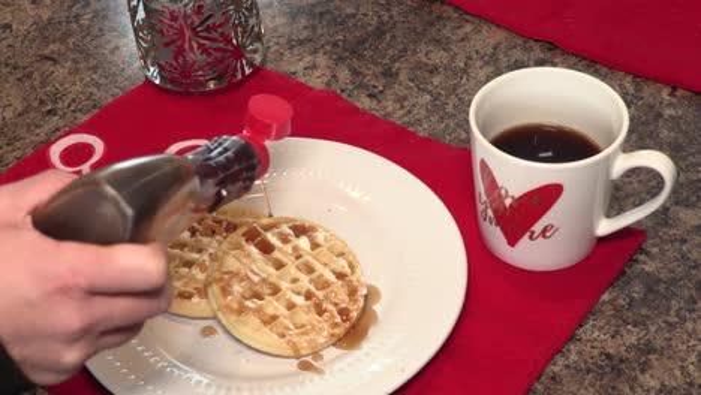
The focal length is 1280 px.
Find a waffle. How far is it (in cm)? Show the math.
Position in the image: (286, 286)
Edges: (213, 270), (363, 304)
Apparent span = √((363 − 213)² + (304 − 270)²) = 154 px
Real span ≈ 8.9 cm
Depth = focal length × real span ÷ apparent span = 1280 × 8.9 ÷ 154 = 74.0 cm
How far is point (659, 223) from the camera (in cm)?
79.0
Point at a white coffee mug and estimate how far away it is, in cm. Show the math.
Position in the image: (553, 190)
Edges: (551, 270), (554, 68)
Apparent span = √((554 − 551)² + (270 − 68)²) = 202 px
Real span ≈ 11.7 cm
Depth = focal length × real span ÷ apparent span = 1280 × 11.7 ÷ 202 = 74.1 cm
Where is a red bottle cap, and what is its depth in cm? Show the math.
Position in the image: (267, 124)
Edges: (258, 177), (273, 95)
Apparent span = √((273 − 258)² + (177 − 95)²) = 83 px
Real span ≈ 4.9 cm
Depth = focal length × real span ÷ apparent span = 1280 × 4.9 ÷ 83 = 75.6 cm
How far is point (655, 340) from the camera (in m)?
0.73
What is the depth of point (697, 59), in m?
0.90
